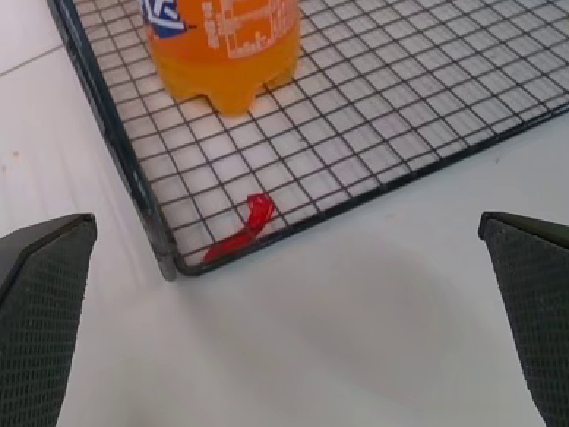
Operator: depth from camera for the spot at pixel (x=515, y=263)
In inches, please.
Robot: Approximately 3.8 in.
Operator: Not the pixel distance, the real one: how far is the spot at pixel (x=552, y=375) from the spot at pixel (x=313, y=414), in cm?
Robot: I get 9.3 cm.
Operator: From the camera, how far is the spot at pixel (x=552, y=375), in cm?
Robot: 8.8 cm, roughly.
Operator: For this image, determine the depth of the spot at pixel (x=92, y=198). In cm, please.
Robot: The spot at pixel (x=92, y=198) sits about 21.9 cm away.
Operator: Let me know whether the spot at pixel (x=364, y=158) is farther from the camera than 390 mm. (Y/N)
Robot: N
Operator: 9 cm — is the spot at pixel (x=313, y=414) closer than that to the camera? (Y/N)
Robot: N
